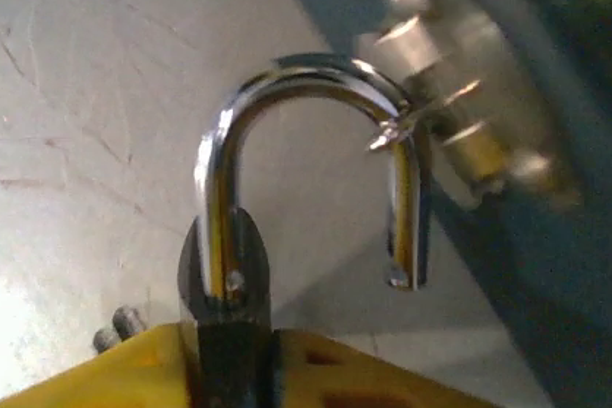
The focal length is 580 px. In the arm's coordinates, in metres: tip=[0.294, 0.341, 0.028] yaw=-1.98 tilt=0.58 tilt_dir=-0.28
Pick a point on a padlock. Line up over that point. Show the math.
Padlock: pixel (230, 277)
Where the gripper would land: (235, 363)
Offset right in the image ≈ 0.001 m
Offset up in the image ≈ 0.015 m
Image right, in the arm's axes = (cos(yaw), sin(yaw)) = (cos(-1.98), sin(-1.98)) = (-0.398, -0.917)
Image up, in the arm's axes = (-sin(yaw), cos(yaw)) = (0.917, -0.398)
Move = offset right × image right + offset up × image up = 0.001 × (-0.398, -0.917) + 0.015 × (0.917, -0.398) = (0.013, -0.007) m
New position = tip + move = (0.294, 0.341) + (0.013, -0.007) = (0.307, 0.334) m
Length of the move = √(0.013² + (-0.007)²) = 0.015 m
Lined up to begin with (within 0.02 m)? 0.015 < 0.02, so yes
